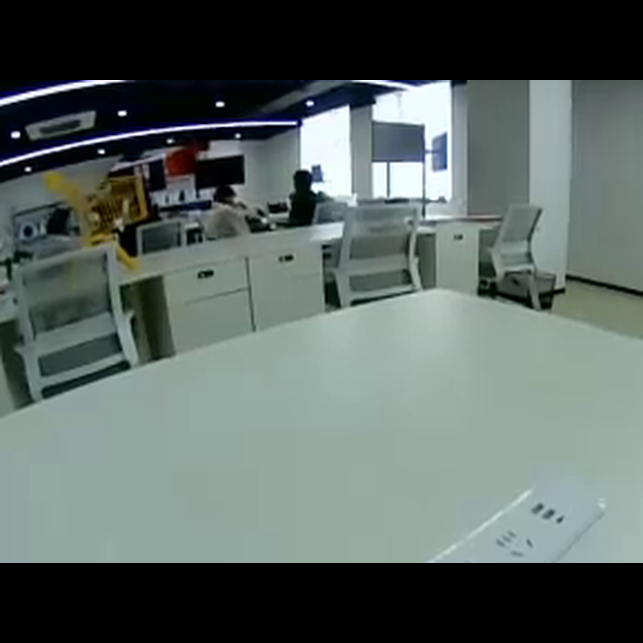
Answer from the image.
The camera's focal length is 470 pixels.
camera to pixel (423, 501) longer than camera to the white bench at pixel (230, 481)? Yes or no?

No

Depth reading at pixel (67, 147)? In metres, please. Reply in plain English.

It's roughly 5.79 metres from the lens.

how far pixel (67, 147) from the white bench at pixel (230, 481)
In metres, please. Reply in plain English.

Approximately 7.08 metres.

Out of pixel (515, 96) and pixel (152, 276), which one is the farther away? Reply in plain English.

pixel (515, 96)

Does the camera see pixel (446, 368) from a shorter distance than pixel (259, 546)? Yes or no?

No

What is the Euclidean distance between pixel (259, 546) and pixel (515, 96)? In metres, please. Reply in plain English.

I'd say 4.37 metres.

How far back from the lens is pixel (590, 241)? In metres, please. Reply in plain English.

4.45 metres.

